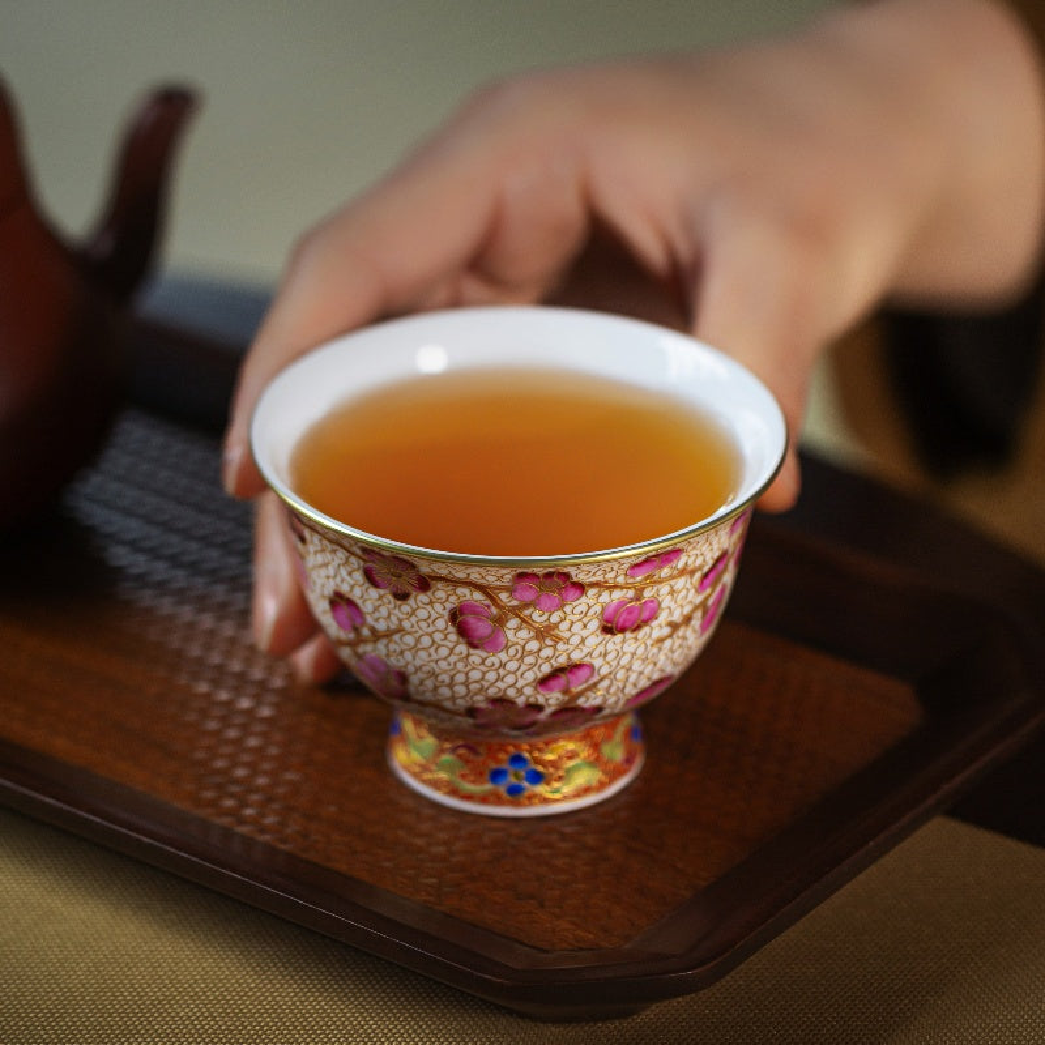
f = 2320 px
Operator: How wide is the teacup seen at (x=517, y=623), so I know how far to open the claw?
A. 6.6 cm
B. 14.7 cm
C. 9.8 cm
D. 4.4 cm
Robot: A
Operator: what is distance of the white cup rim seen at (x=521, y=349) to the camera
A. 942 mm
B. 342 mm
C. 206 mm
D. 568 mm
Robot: B
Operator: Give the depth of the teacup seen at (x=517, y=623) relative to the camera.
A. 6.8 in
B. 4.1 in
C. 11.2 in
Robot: C
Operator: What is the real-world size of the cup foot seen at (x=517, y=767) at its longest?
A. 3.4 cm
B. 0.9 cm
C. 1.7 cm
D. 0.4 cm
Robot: A
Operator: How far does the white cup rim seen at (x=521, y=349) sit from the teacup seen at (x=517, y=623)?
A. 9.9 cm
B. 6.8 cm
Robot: B
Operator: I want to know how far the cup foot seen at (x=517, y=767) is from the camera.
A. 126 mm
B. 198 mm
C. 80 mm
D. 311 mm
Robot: D
